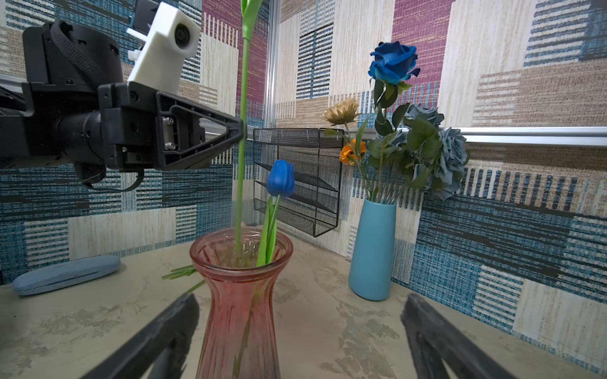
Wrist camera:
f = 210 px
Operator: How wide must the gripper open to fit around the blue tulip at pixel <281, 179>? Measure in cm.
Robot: approximately 3.2 cm
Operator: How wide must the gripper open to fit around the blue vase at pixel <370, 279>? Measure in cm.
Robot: approximately 8.8 cm
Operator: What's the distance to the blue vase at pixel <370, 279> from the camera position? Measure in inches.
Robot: approximately 19.3 in
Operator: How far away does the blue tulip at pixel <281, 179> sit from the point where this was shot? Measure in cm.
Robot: approximately 25.5 cm
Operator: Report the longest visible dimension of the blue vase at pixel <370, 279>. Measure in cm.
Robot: approximately 21.1 cm
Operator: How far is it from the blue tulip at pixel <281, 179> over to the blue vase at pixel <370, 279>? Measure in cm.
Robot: approximately 36.3 cm
